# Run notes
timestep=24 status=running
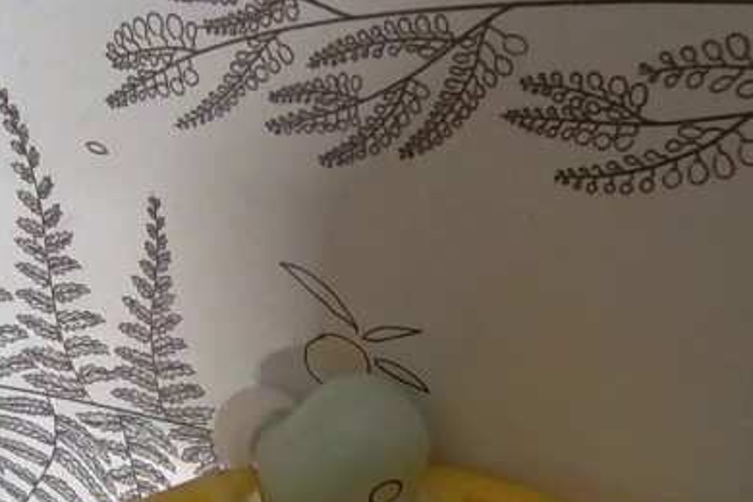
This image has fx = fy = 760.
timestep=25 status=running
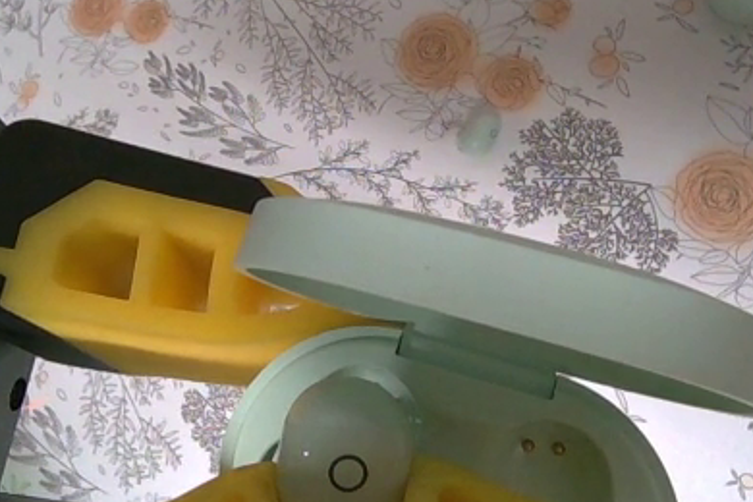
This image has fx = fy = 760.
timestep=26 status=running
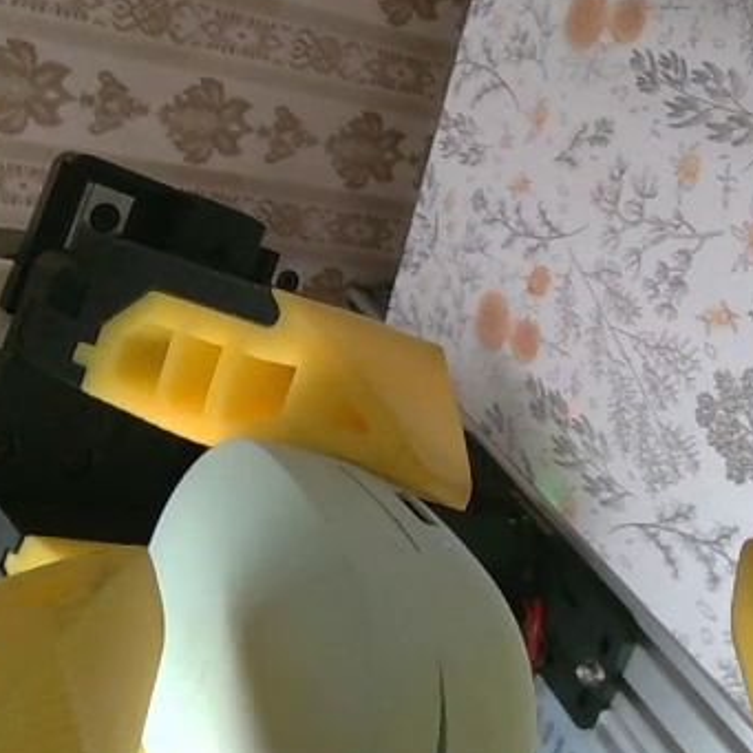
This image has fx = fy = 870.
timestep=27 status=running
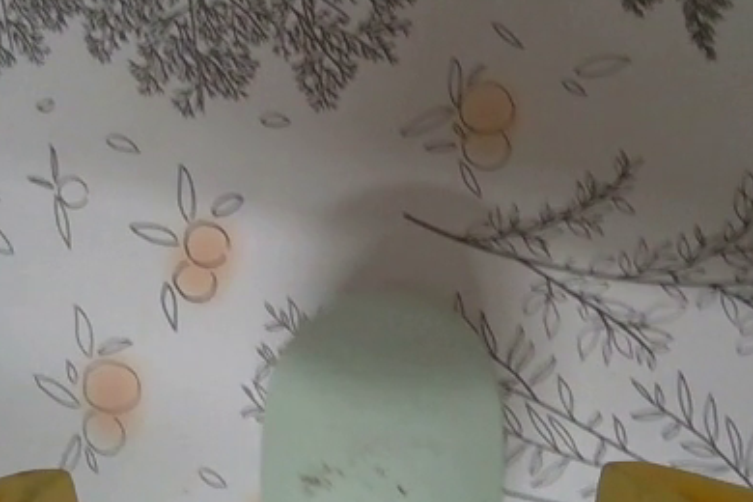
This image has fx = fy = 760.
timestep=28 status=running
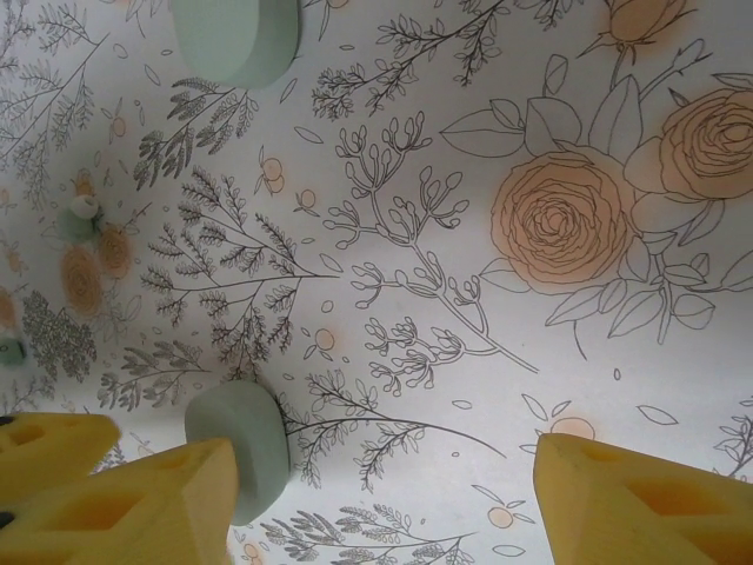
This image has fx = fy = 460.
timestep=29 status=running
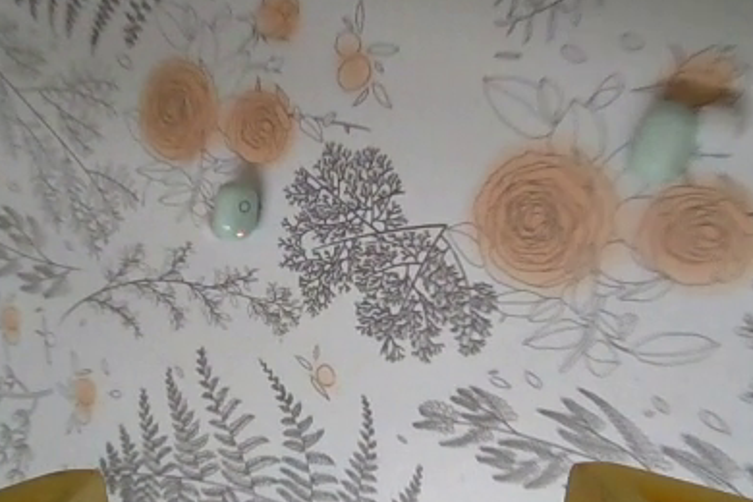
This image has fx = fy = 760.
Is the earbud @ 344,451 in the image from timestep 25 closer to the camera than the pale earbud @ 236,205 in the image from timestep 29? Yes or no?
yes
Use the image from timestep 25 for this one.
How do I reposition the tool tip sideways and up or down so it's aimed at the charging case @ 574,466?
3.0 centimetres right; 0.2 centimetres up
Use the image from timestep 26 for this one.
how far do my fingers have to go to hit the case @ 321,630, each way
1.4 centimetres left; 0.3 centimetres down; 0.3 centimetres back
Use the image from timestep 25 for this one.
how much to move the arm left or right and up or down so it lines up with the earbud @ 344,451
0.1 centimetres right; 1.4 centimetres up
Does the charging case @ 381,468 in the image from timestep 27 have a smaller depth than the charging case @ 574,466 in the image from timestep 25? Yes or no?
no
